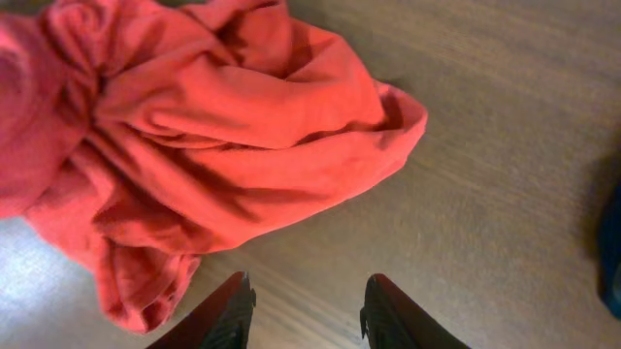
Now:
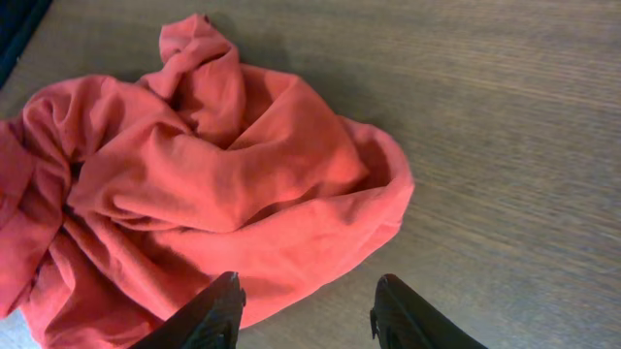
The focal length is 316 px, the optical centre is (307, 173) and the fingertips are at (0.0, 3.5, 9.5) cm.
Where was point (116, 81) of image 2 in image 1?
[158, 4]
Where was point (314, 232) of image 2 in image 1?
[351, 155]
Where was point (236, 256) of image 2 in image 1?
[278, 171]
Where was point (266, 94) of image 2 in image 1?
[308, 46]
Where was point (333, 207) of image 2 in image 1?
[368, 137]
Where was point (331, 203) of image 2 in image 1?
[366, 135]
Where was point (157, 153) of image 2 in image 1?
[205, 78]
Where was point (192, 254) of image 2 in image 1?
[232, 170]
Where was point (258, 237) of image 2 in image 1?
[301, 157]
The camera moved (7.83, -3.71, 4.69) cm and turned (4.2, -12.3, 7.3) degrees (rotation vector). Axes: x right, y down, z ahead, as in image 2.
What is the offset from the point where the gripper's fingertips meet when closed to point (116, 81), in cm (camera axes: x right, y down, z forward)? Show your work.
Match in image 1: (158, 4)
Lens distortion: small
Corrected for the turn = (158, 4) rotated by (-4.2, 12.3, -7.3) degrees = (221, 58)
Parallax in x = 221 - 116 = 105 px
Pixels from centre = 221 - 307 = -86 px
Depth = (focal length * move right - pixels from centre * move ahead) / parallax = (316 * 7.83 - (-86) * 4.69) / 105 = (2474.28 - (-403.34)) / 105 = 2877.62 / 105 = 27.4 cm
Right of the camera ~ -16.8 cm
Down from the camera ~ -8.0 cm
Offset = (right, down, depth) - fingertips = (-16.8, -8.0, 27.4) - (0.0, 3.5, 9.5) = (-16.8, -11.5, 17.9) cm
Between the fingers? no
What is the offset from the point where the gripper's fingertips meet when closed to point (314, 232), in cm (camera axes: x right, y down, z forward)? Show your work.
Match in image 1: (351, 155)
Lens distortion: small
Corrected for the turn = (351, 155) rotated by (-4.2, 12.3, -7.3) degrees = (422, 168)
Parallax in x = 422 - 314 = 108 px
Pixels from centre = 422 - 307 = 115 px
Depth = (focal length * move right - pixels from centre * move ahead) / parallax = (316 * 7.83 - 115 * 4.69) / 108 = (2474.28 - 539.35) / 108 = 1934.93 / 108 = 17.9 cm
Right of the camera = (x - centre x) * depth / focal length = (314 - 307) * 17.9 / 316 = 0.4 cm
Down from the camera = (y - centre y) * depth / focal length = (232 - 173) * 17.9 / 316 = 3.3 cm
Offset = (right, down, depth) - fingertips = (0.4, 3.3, 17.9) - (0.0, 3.5, 9.5) = (0.4, -0.2, 8.4) cm
Between the fingers? no
